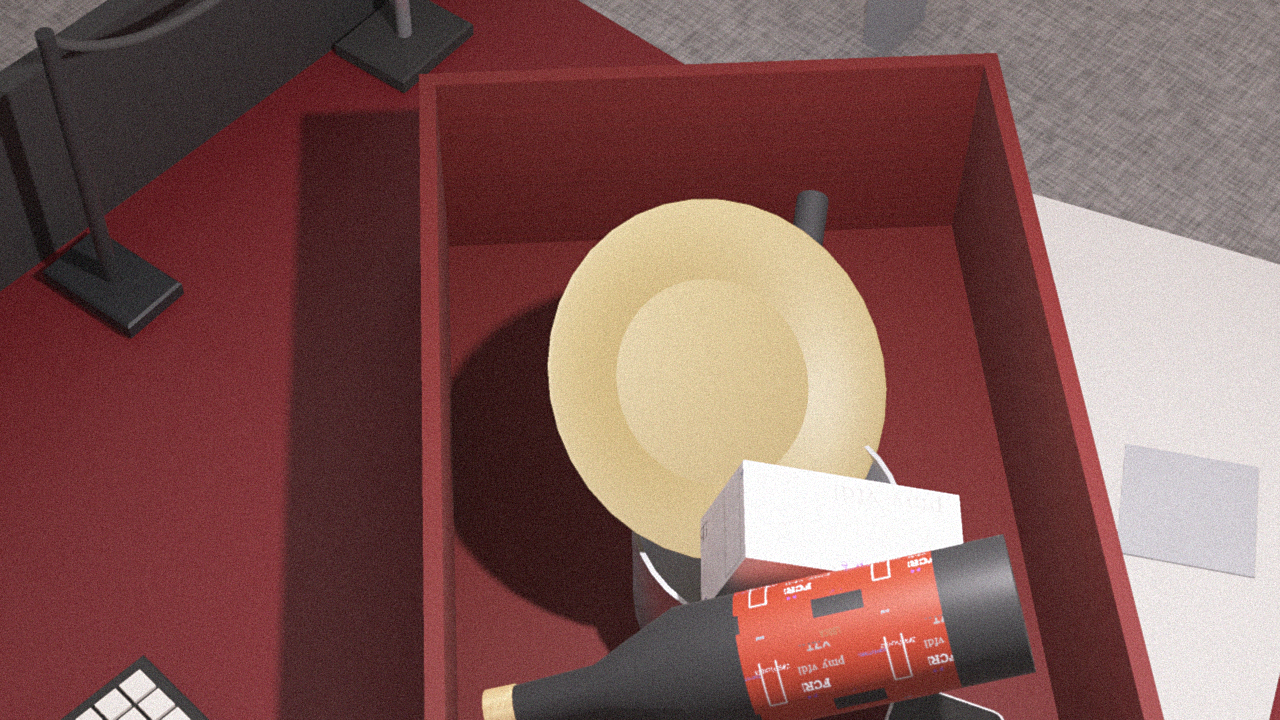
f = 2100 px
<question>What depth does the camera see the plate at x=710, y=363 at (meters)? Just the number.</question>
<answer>1.32</answer>
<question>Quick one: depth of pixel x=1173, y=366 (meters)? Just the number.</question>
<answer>1.51</answer>
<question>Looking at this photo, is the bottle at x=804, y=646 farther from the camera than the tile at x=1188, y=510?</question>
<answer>no</answer>
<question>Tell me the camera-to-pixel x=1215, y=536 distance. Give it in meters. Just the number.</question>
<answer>1.42</answer>
